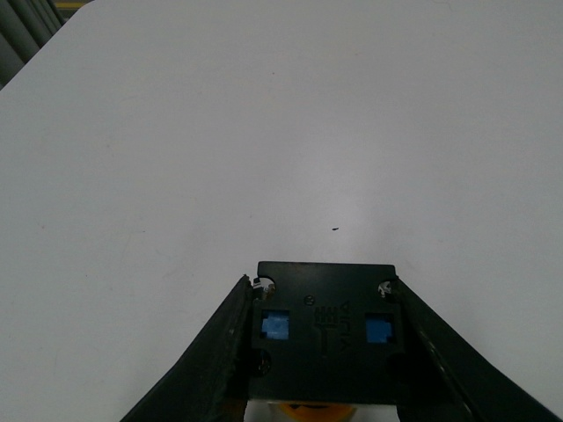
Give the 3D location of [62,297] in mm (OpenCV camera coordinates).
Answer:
(-113, 42, 179)

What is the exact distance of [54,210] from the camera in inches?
8.43

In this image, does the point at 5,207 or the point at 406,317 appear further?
the point at 5,207

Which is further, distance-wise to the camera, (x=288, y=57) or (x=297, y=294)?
(x=288, y=57)

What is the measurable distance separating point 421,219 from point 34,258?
0.703 ft

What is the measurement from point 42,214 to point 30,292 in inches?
2.08

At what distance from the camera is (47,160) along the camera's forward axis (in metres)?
0.242

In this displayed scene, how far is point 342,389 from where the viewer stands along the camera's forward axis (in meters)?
0.071

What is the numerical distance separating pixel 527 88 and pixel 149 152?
262 millimetres

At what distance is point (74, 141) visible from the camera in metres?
0.251

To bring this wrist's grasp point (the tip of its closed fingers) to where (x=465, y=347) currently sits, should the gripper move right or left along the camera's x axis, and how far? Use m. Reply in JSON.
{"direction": "right", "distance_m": 0.030}

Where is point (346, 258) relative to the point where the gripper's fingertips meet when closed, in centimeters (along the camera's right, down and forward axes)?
(2.3, 0.0, 7.5)

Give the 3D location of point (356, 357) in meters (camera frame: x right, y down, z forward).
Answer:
(0.016, 0.030, 0.074)

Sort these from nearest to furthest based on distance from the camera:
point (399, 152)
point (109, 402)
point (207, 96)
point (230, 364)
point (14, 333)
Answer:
point (230, 364), point (109, 402), point (14, 333), point (399, 152), point (207, 96)

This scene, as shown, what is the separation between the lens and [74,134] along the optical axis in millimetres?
256

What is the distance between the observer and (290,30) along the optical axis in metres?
0.310

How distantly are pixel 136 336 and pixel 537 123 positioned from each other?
0.262 metres

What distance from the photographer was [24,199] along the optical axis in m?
0.223

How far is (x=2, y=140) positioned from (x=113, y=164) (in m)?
0.104

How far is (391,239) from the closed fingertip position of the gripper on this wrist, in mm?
92

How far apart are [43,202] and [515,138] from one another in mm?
296

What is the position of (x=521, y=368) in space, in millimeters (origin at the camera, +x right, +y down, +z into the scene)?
(97, 62, 140)

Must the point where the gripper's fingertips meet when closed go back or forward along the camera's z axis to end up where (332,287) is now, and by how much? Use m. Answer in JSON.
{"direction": "back", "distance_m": 0.019}

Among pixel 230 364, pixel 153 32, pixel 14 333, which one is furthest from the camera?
pixel 153 32

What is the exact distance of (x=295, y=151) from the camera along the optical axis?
22.3cm

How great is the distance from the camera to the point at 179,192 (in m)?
0.212

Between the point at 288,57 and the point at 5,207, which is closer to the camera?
the point at 5,207
